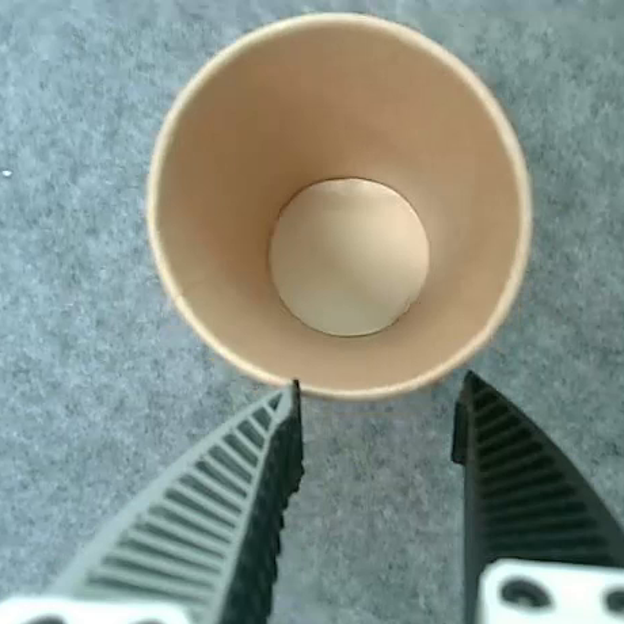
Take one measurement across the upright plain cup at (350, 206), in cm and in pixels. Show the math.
Real size ≈ 7.9 cm
Edge pixels: (148, 188), (530, 223)
Size in pixels = √((530 − 148)² + (223 − 188)²) = 384 px
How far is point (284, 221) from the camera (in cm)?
19.1
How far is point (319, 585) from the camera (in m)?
0.194
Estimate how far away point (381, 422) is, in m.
0.194
